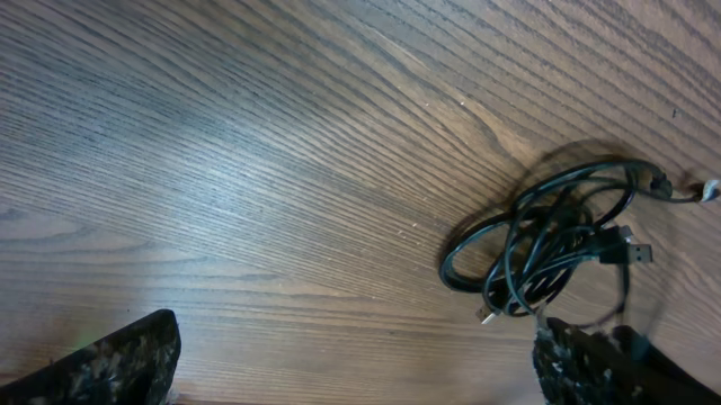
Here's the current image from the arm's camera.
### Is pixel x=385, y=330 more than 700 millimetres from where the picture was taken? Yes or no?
No

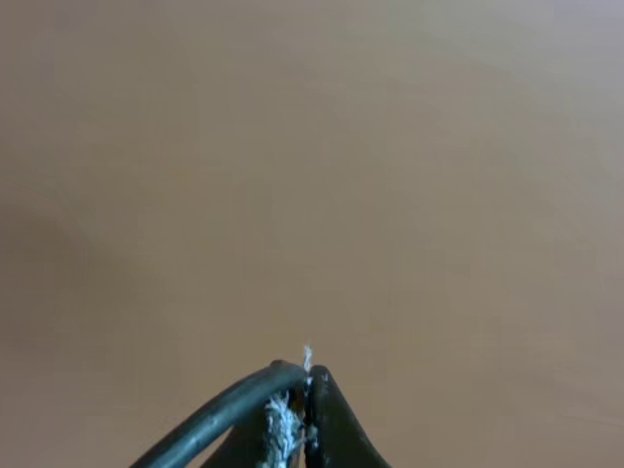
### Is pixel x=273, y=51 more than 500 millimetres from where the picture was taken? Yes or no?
No

